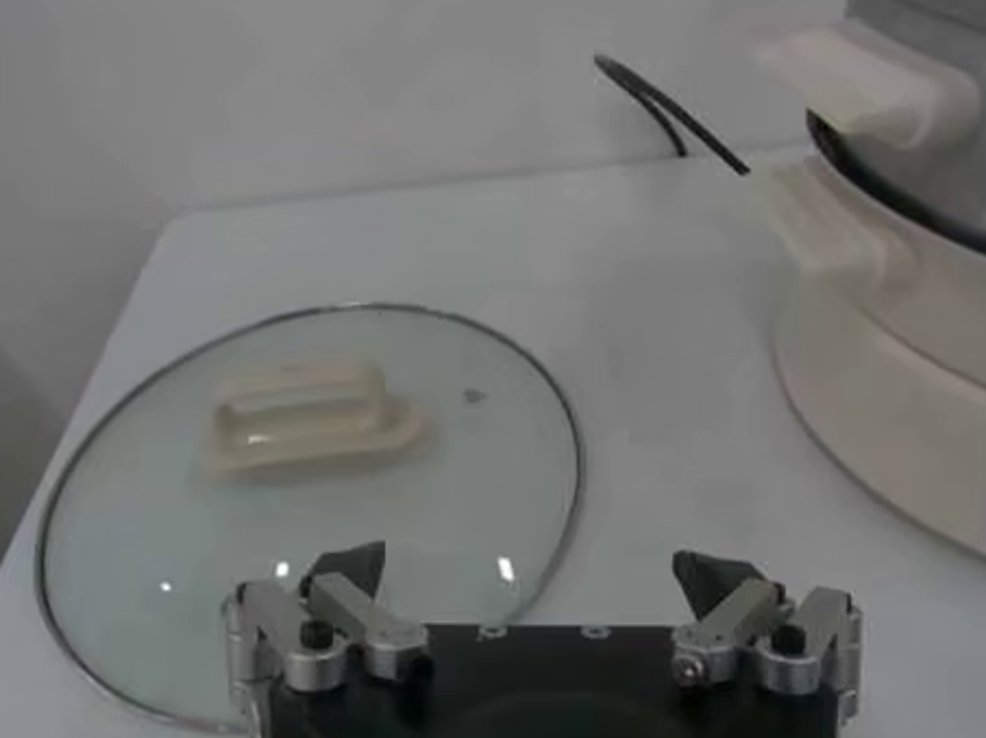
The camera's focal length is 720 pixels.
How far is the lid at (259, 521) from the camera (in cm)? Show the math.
Real size ≈ 28.5 cm
Opposite edges: (41, 608), (565, 399)
Size in pixels = sqrt((565 - 41)^2 + (608 - 399)^2) = 564 px
Distance from the camera = focal length * real size / size in pixels = 720 * 28.5 / 564 = 36.4 cm
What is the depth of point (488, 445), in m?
0.397
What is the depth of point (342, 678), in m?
0.145
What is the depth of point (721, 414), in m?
0.413
